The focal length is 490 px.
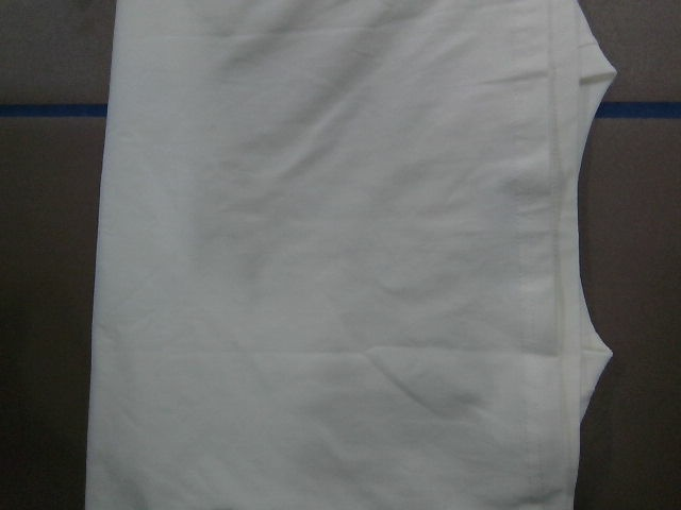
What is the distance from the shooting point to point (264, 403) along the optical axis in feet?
1.034

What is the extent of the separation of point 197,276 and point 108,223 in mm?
82

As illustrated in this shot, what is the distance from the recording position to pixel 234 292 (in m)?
0.327

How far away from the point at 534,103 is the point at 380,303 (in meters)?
0.153

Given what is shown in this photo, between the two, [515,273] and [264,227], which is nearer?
[515,273]

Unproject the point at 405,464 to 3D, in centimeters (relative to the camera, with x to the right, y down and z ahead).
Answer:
(3.8, 12.7, 29.6)

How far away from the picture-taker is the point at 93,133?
37.1 cm

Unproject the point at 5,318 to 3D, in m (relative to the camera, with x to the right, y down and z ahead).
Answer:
(-0.257, 0.050, 0.375)

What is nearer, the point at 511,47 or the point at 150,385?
the point at 511,47

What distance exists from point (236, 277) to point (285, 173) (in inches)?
3.01

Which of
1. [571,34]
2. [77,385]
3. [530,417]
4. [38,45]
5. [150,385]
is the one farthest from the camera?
[38,45]

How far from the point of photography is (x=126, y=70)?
1.204 ft

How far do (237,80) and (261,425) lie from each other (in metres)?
0.233

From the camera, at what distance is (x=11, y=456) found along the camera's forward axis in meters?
0.364

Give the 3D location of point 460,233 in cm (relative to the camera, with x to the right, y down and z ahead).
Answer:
(7.1, -1.2, 29.7)

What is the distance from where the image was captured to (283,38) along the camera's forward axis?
334mm

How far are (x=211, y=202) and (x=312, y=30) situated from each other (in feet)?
0.440

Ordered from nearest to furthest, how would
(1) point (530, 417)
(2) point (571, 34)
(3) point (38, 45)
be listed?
(1) point (530, 417) < (2) point (571, 34) < (3) point (38, 45)

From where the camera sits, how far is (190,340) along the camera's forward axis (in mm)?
328

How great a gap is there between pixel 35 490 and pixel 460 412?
31.1 centimetres

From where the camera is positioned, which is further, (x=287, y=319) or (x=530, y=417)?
(x=287, y=319)

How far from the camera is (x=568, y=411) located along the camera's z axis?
279 millimetres

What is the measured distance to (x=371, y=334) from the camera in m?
0.306
